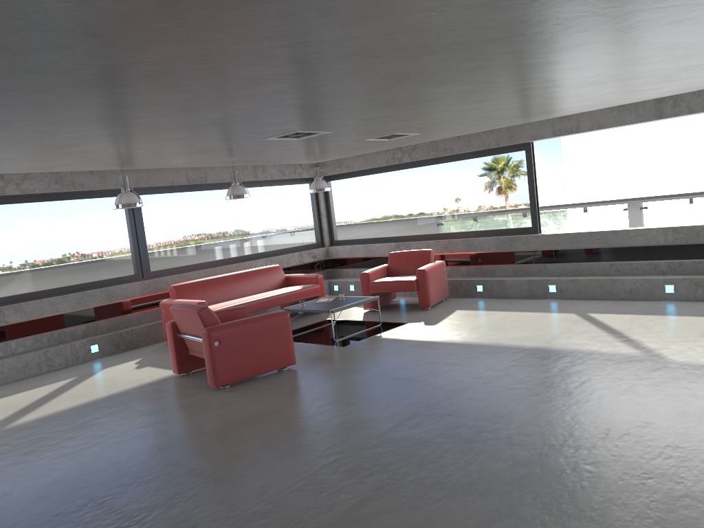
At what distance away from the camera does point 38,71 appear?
124 inches

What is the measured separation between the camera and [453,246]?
10923mm

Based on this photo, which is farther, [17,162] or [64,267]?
[64,267]

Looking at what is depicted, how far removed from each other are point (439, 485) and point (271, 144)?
4.98 m

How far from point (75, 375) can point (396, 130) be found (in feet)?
17.1

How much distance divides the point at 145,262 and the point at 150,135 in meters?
4.56

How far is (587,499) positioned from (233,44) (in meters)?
3.10

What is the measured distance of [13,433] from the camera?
228 inches

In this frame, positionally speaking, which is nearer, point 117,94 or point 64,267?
point 117,94

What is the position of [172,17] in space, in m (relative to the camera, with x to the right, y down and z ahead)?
(-0.76, -1.04, 2.58)

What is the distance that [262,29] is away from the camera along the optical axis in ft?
9.48

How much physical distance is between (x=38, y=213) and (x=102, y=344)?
6.85ft

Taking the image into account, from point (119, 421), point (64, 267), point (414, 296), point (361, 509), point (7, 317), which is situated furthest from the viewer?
point (414, 296)

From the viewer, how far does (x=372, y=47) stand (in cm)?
347

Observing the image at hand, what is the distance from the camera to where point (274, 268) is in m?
10.9

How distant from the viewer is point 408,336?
7950 mm

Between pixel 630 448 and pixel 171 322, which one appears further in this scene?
pixel 171 322

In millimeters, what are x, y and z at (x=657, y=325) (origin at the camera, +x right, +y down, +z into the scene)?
(3518, 708, 7019)

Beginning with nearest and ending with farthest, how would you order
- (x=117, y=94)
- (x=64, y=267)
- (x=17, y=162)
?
(x=117, y=94) → (x=17, y=162) → (x=64, y=267)

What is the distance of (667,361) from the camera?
18.5 feet

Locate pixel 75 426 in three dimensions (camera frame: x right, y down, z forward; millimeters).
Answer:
(-2614, 1540, 5774)

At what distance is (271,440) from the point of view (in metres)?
4.84

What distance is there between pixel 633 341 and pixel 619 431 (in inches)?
99.6
